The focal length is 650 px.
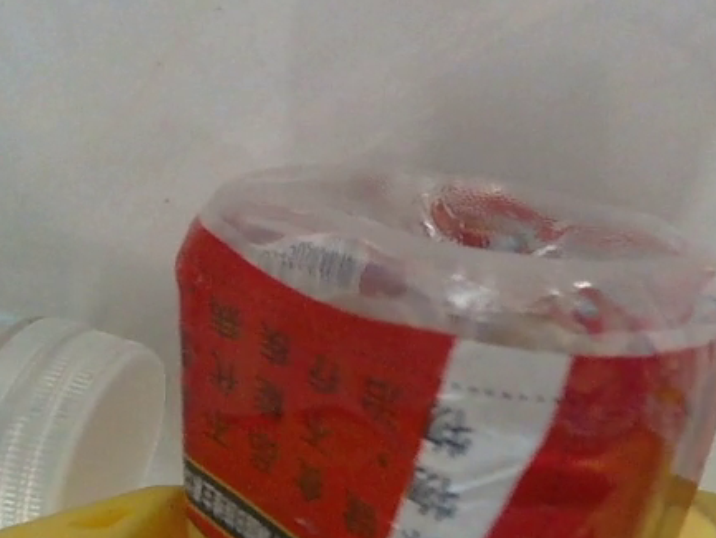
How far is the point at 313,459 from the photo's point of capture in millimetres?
62

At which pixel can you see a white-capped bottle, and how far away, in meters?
[22, 404], 0.097 meters

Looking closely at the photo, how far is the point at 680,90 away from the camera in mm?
98

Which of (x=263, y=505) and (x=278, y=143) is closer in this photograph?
(x=263, y=505)

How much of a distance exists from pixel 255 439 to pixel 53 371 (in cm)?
5.0

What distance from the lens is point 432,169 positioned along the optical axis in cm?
11.0

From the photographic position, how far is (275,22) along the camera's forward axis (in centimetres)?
11.1

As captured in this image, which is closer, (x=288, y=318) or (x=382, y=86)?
(x=288, y=318)

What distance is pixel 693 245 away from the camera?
10.2 centimetres

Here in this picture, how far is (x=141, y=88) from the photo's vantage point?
0.118 meters

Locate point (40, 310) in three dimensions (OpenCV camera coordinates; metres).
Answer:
(-0.062, 0.008, 0.133)

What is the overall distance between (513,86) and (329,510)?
7.3cm

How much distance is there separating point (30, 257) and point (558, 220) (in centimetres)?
9.9

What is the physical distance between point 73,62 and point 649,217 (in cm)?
10.3

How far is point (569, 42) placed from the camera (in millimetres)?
101

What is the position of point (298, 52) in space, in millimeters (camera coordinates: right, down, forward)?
(-10, -36, 111)

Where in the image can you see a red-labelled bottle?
[452, 373]

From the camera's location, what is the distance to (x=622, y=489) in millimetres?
58

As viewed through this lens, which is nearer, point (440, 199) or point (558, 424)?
point (558, 424)
